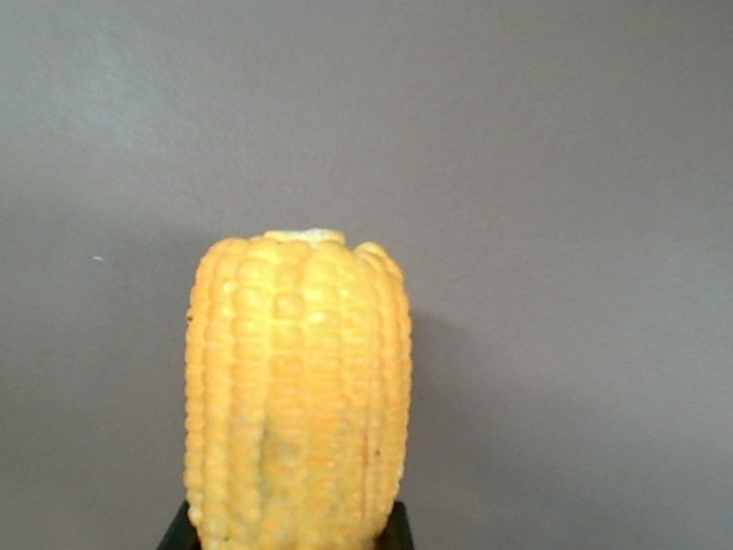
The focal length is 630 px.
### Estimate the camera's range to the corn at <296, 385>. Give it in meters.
around 0.127 meters

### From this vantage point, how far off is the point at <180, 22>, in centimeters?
around 21.7 centimeters

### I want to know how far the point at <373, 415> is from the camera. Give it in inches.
around 5.2 inches

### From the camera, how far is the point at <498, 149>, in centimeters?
around 22.1 centimeters

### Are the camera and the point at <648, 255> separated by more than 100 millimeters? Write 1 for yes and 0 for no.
1

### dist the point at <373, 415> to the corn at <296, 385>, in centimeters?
around 1.8 centimeters

